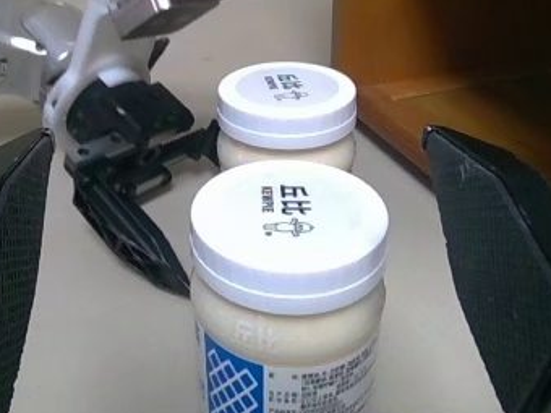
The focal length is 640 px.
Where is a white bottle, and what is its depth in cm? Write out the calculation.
Pixel: (287, 238)
Opposite edges: (192, 296), (383, 296)
Size in the image = 383 - 192 = 191 px
Physical size: about 5.4 cm
Depth = focal length * physical size / size in the image = 640 * 5.4 / 191 = 18.1 cm
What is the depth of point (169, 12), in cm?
27.4
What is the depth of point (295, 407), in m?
0.178
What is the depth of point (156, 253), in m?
0.286
